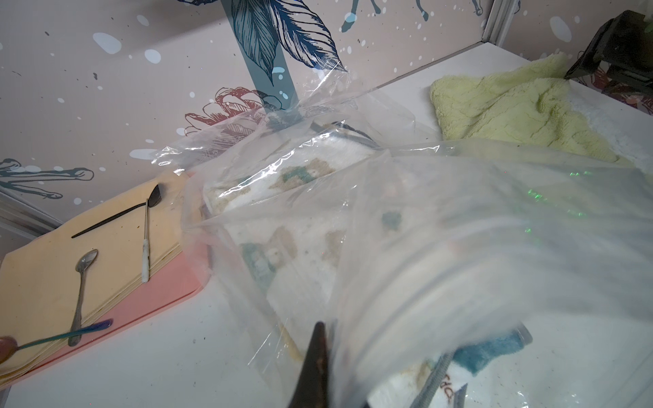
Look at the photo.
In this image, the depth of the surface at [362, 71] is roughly 59 cm.
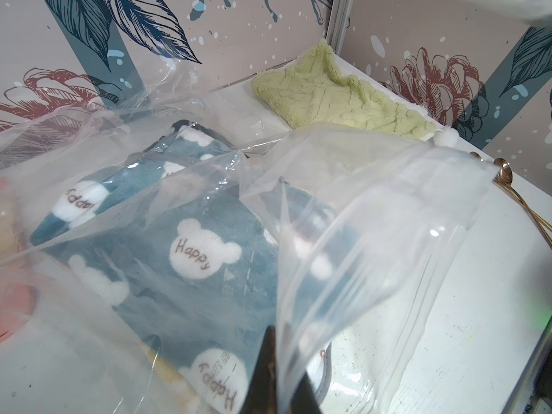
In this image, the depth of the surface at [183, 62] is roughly 52 cm.
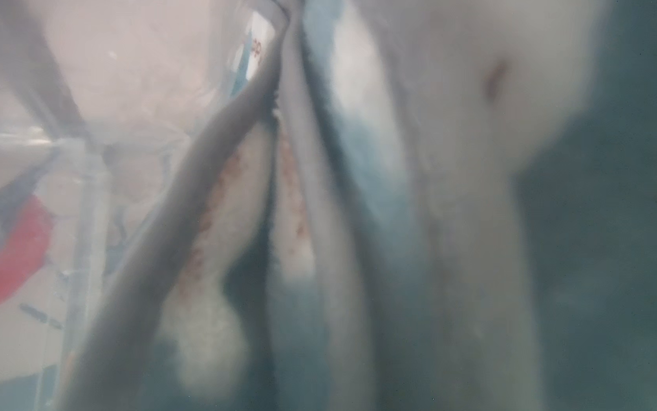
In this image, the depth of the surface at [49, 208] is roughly 61 cm.
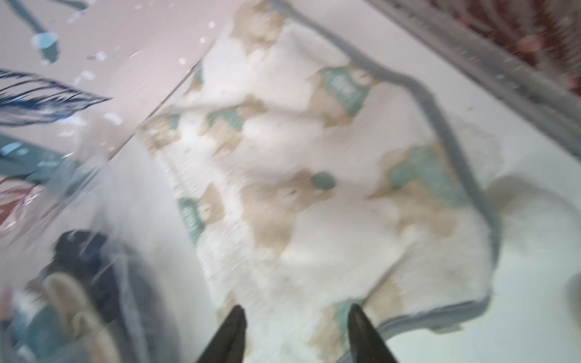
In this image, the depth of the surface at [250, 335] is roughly 19 cm.
